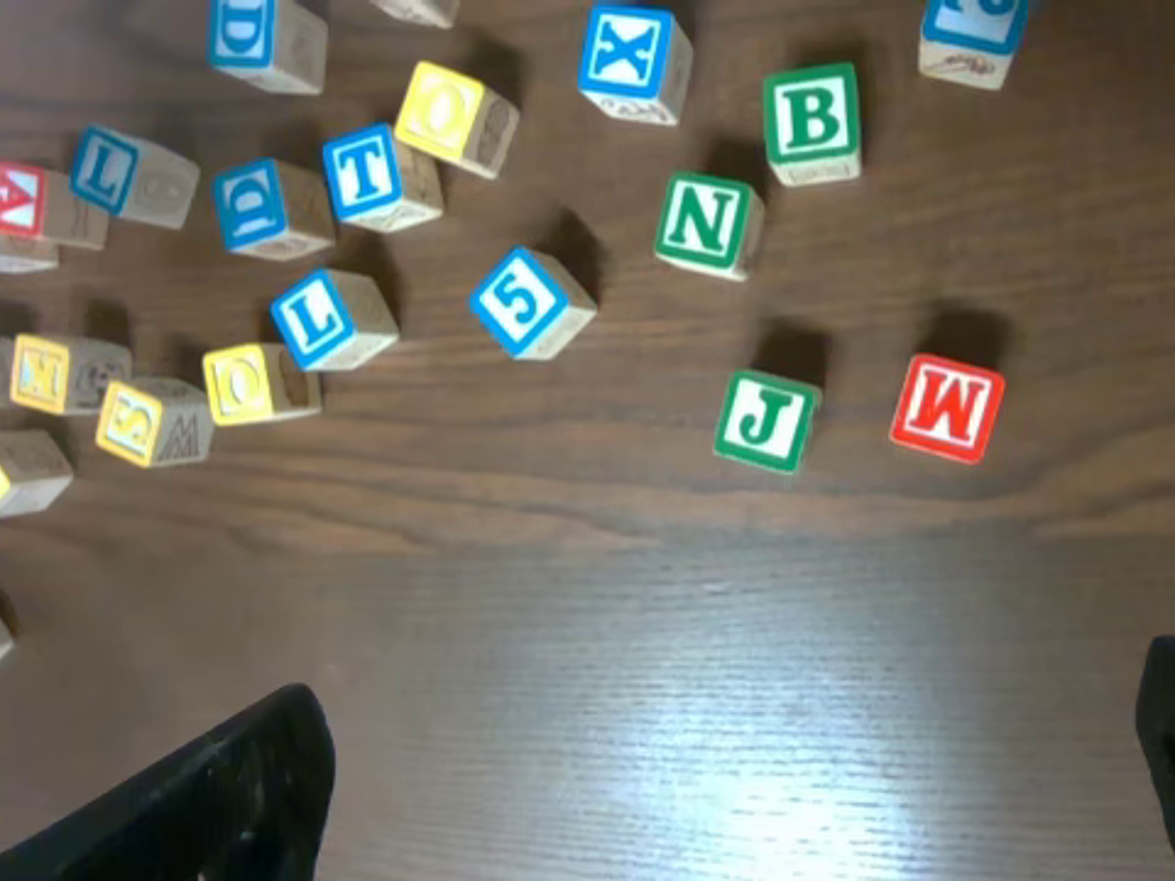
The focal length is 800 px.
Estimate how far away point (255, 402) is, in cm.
31.8
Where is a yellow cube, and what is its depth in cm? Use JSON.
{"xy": [456, 126], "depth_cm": 28.9}
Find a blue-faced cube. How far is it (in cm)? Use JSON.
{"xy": [635, 64], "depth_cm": 27.2}
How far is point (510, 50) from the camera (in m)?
0.314
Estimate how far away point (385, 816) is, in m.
0.355
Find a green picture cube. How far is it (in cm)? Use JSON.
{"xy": [772, 405], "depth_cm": 27.0}
